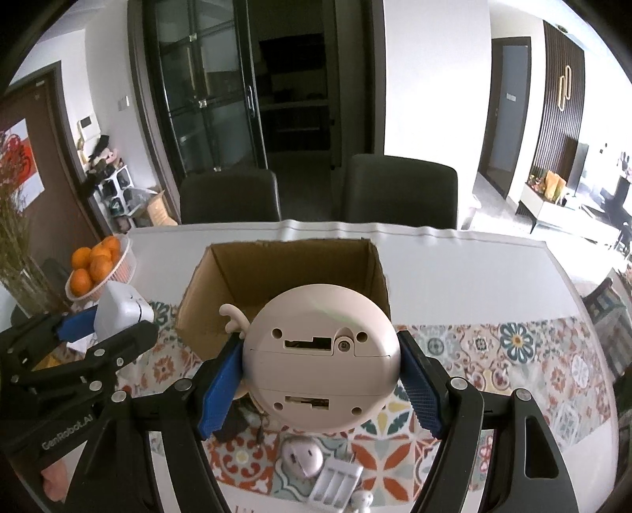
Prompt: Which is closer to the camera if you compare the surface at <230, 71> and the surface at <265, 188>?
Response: the surface at <265, 188>

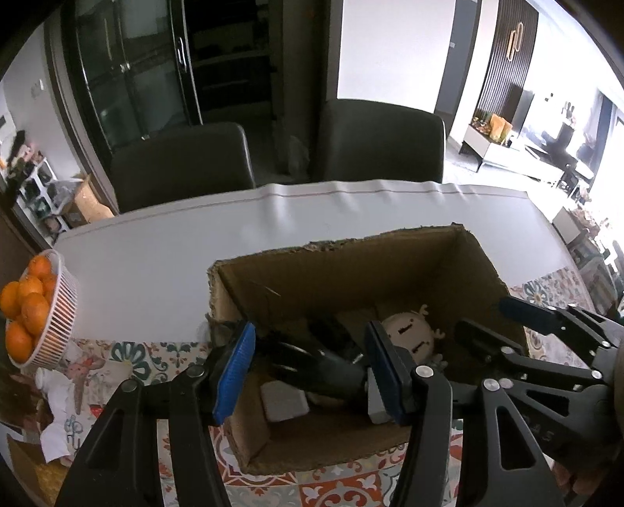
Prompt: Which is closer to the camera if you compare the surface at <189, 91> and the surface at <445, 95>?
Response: the surface at <189, 91>

